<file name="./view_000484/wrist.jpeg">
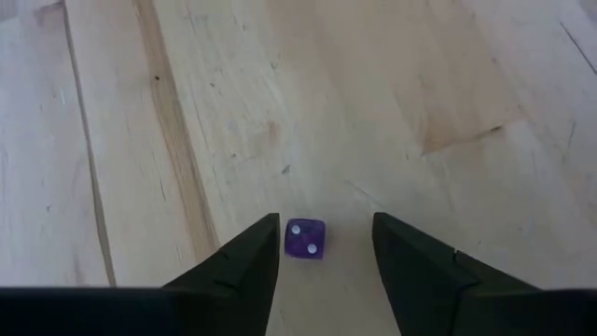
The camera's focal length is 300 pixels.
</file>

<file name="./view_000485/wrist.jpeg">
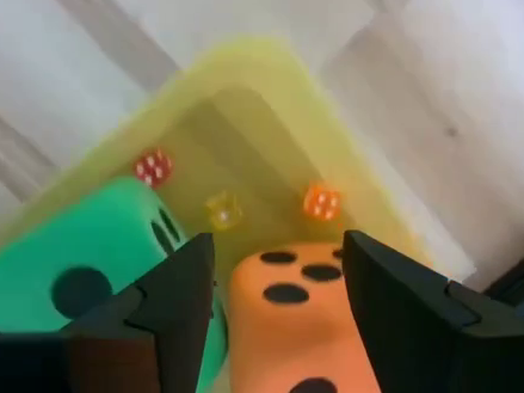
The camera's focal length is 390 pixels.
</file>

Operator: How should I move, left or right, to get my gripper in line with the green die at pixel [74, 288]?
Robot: Left.
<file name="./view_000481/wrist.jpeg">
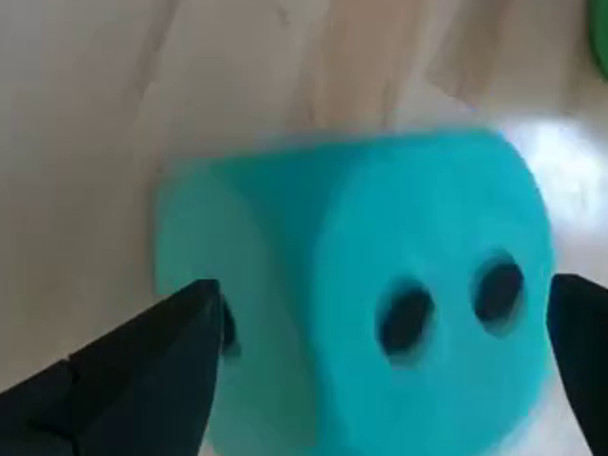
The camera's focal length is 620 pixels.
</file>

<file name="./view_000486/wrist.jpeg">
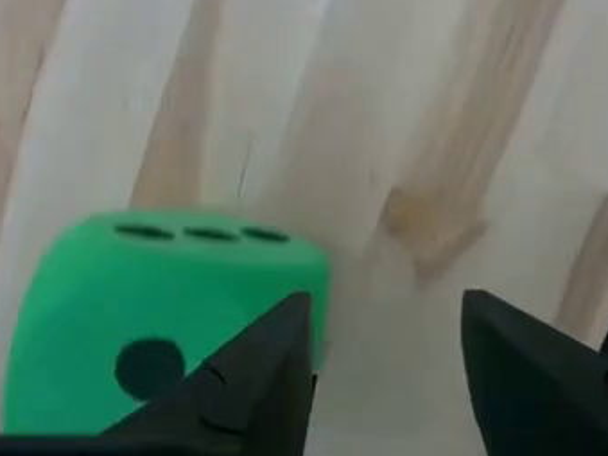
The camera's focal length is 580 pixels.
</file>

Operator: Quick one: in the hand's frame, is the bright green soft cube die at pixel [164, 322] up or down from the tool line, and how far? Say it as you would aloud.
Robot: Two centimetres down.
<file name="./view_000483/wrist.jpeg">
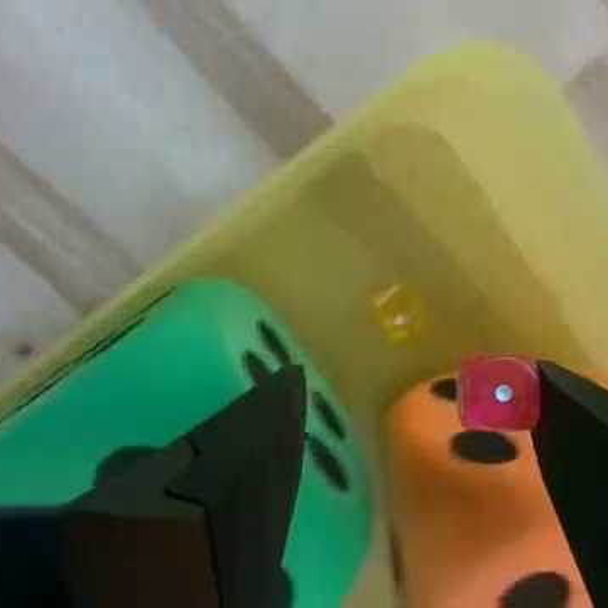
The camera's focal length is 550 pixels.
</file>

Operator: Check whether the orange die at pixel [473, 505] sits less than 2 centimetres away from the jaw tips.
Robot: No.
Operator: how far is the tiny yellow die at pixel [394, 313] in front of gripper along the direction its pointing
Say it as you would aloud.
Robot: Eight centimetres.
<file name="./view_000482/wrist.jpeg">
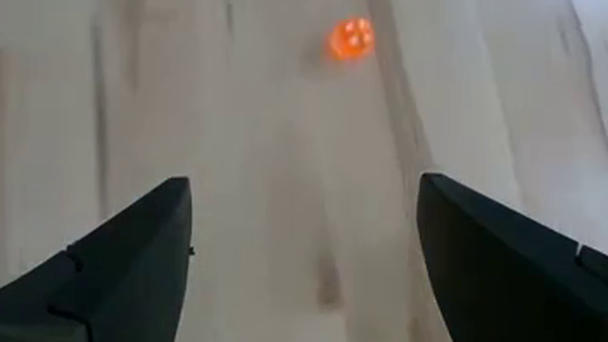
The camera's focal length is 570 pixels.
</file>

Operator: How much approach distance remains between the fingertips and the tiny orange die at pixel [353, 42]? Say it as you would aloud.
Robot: Fifteen centimetres.
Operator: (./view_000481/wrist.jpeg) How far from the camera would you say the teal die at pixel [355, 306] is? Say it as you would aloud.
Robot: Twelve centimetres.
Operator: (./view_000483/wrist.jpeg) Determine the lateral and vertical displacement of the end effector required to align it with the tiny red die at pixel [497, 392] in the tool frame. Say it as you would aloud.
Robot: One centimetre right, then zero centimetres up.
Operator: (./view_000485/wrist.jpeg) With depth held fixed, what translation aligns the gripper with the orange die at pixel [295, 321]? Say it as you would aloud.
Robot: Zero centimetres right, then three centimetres down.
